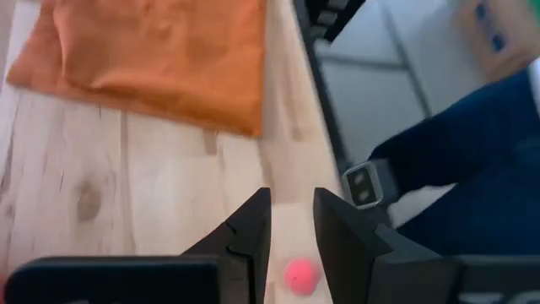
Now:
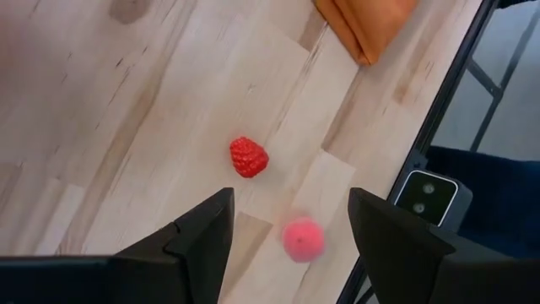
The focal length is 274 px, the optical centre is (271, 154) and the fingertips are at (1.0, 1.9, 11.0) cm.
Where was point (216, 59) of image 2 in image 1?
[160, 200]
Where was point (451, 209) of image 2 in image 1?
[380, 182]
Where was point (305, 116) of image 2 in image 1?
[242, 192]
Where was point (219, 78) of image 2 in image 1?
[169, 209]
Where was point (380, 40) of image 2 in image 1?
[255, 118]
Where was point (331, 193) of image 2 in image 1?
[299, 231]
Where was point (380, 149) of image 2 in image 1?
[311, 178]
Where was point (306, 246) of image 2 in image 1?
[302, 280]
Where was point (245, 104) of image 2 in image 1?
[196, 212]
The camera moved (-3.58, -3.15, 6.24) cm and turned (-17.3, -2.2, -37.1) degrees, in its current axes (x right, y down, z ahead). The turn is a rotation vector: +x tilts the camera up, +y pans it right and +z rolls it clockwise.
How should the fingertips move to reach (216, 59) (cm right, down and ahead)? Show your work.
Same point in image 1: (160, 200)
Lens distortion: small
Without the rotation = (160, 200) rotated by (17.3, 2.2, 37.1) degrees = (189, 48)
Parallax in x = 189 - 216 = -27 px
Pixels from centre = 189 - 271 = -82 px
Depth = (focal length · move right - pixels from centre · move ahead) / parallax = (274 · (-3.58) - (-82) · 6.24) / (-27) = (-980.92 - (-511.68)) / (-27) = -469.24 / (-27) = 17.4 cm
Right of the camera = (x - centre x) · depth / focal length = (216 - 271) · 17.4 / 274 = -3.5 cm
Down from the camera = (y - centre y) · depth / focal length = (59 - 154) · 17.4 / 274 = -6.0 cm
Offset = (right, down, depth) - fingertips = (-3.5, -6.0, 17.4) - (1.0, 1.9, 11.0) = (-4.5, -7.9, 6.4) cm
Would closing now pinch that exact spot? no
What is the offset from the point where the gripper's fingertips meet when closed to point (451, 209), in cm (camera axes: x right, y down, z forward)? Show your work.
Same point in image 1: (380, 182)
Lens distortion: small
Without the rotation = (380, 182) rotated by (17.3, 2.2, 37.1) degrees = (376, 168)
Parallax in x = 376 - 451 = -75 px
Pixels from centre = 376 - 271 = 105 px
Depth = (focal length · move right - pixels from centre · move ahead) / parallax = (274 · (-3.58) - 105 · 6.24) / (-75) = (-980.92 - 655.2) / (-75) = -1636.12 / (-75) = 21.8 cm
Right of the camera ≈ 14.5 cm
Down from the camera ≈ 4.4 cm
Offset = (right, down, depth) - fingertips = (14.5, 4.4, 21.8) - (1.0, 1.9, 11.0) = (13.5, 2.5, 10.8) cm
Would closing now pinch that exact spot? no
